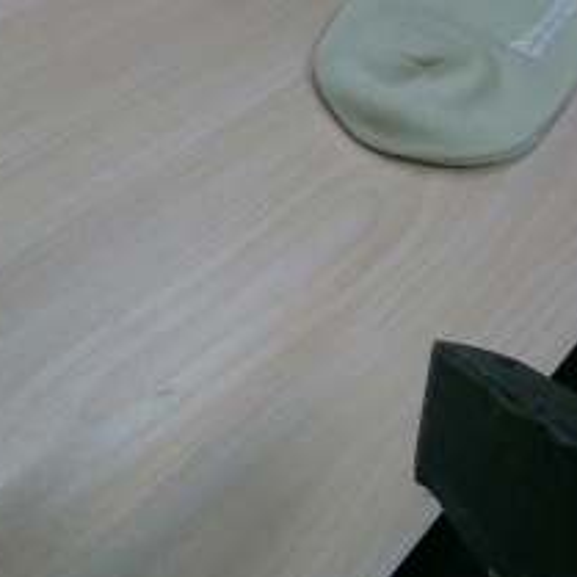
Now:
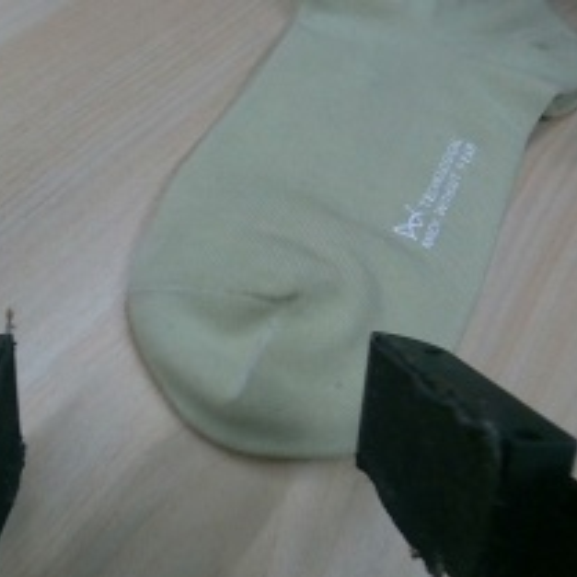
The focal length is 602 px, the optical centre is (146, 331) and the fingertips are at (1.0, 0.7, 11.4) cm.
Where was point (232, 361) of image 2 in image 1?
[392, 96]
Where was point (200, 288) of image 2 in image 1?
[370, 54]
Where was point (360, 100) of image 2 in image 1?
out of view
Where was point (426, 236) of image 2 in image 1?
[534, 50]
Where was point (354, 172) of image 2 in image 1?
[479, 7]
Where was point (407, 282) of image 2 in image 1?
[518, 70]
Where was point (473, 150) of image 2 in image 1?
[575, 6]
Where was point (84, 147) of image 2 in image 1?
out of view
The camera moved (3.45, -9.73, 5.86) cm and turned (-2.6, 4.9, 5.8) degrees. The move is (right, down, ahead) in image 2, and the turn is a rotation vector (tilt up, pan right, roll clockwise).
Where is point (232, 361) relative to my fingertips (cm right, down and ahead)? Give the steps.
Match in image 1: (392, 96)
Lens distortion: small
With the camera's turn undone = (392, 96) rotated by (2.6, -4.9, -5.8) degrees = (312, 50)
Shift in y = 50 - 361 = -311 px
Pixels from centre = 50 - 331 = -281 px
Depth = (focal length * move down - pixels from centre * move ahead) / shift = (602 * (-9.73) - (-281) * 5.86) / (-311) = (-5857.46 - (-1646.66)) / (-311) = -4210.8 / (-311) = 13.5 cm
Right of the camera = (x - centre x) * depth / focal length = (232 - 146) * 13.5 / 602 = 1.9 cm
Down from the camera = (y - centre y) * depth / focal length = (361 - 331) * 13.5 / 602 = 0.7 cm
Offset = (right, down, depth) - fingertips = (1.9, 0.7, 13.5) - (1.0, 0.7, 11.4) = (0.9, 0.0, 2.1) cm
Between the fingers? no
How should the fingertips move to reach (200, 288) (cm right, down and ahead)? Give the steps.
Match in image 1: (370, 54)
Lens distortion: small
With the camera's turn undone = (370, 54) rotated by (2.6, -4.9, -5.8) degrees = (287, 9)
Shift in y = 9 - 288 = -279 px
Pixels from centre = 9 - 331 = -322 px
Depth = (focal length * move down - pixels from centre * move ahead) / shift = (602 * (-9.73) - (-322) * 5.86) / (-279) = (-5857.46 - (-1886.92)) / (-279) = -3970.54 / (-279) = 14.2 cm
Right of the camera = (x - centre x) * depth / focal length = (200 - 146) * 14.2 / 602 = 1.3 cm
Down from the camera = (y - centre y) * depth / focal length = (288 - 331) * 14.2 / 602 = -1.0 cm
Offset = (right, down, depth) - fingertips = (1.3, -1.0, 14.2) - (1.0, 0.7, 11.4) = (0.3, -1.7, 2.8) cm
Between the fingers? no
